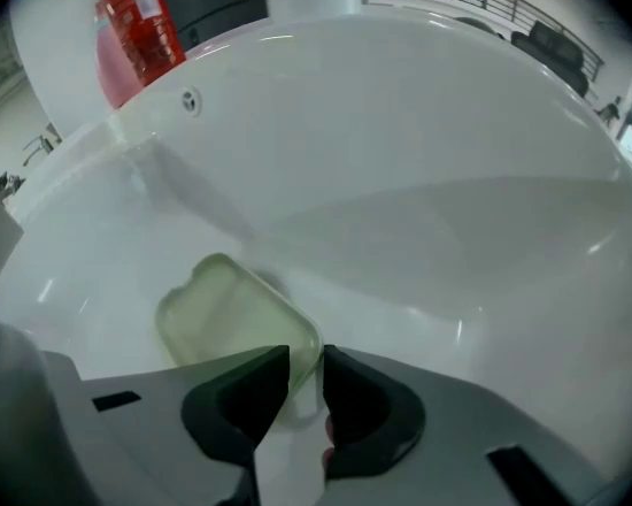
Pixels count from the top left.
From where the picture was taken, point column 374, row 319 is about eleven centimetres away.
Point column 369, row 320 appears at a camera distance of eleven centimetres.
For point column 237, row 250 versus point column 444, row 303, the deeper object is point column 237, row 250.
Between point column 199, row 244 and point column 376, row 317, the one that lies farther from the camera is point column 199, row 244.
From the look of it, point column 448, row 306 is ten centimetres from the camera.
